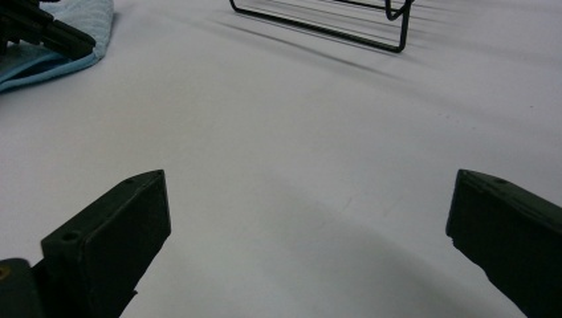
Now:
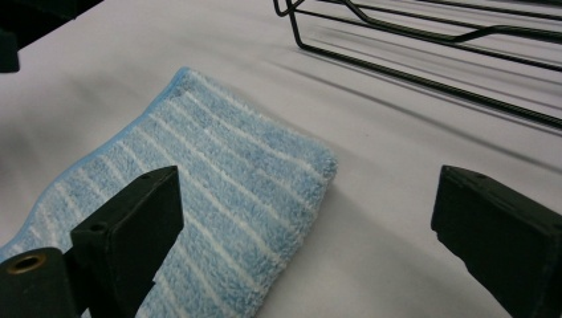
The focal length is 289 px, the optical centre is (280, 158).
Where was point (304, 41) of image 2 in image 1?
[238, 6]
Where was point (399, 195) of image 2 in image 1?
[275, 89]
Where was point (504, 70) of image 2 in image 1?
[364, 19]
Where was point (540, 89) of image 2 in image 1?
[380, 29]
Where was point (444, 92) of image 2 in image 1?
[323, 33]
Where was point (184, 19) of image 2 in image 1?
out of view
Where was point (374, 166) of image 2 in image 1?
[265, 76]
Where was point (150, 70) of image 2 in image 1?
[123, 31]
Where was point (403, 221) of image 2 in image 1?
[273, 102]
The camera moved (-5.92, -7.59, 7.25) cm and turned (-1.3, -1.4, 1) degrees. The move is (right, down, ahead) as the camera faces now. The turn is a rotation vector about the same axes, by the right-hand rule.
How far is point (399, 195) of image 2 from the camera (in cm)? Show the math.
In image 1: (275, 89)
Lens distortion: small
Corrected for the turn = (275, 89) rotated by (1.3, 1.4, -1) degrees = (281, 82)
Shift in x = 281 − 399 = -118 px
Pixels from centre = 281 − 280 = 1 px
Depth = (focal length × move right − pixels from centre × move ahead) ÷ shift = (289 × (-5.92) − 1 × 7.25) ÷ (-118) = (-1710.88 − 7.25) ÷ (-118) = -1718.13 ÷ (-118) = 14.6 cm
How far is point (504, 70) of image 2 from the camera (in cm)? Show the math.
In image 1: (364, 19)
Lens distortion: small
Corrected for the turn = (364, 19) rotated by (1.3, 1.4, -1) degrees = (370, 8)
Shift in x = 370 − 504 = -134 px
Pixels from centre = 370 − 280 = 90 px
Depth = (focal length × move right − pixels from centre × move ahead) ÷ shift = (289 × (-5.92) − 90 × 7.25) ÷ (-134) = (-1710.88 − 652.5) ÷ (-134) = -2363.38 ÷ (-134) = 17.6 cm
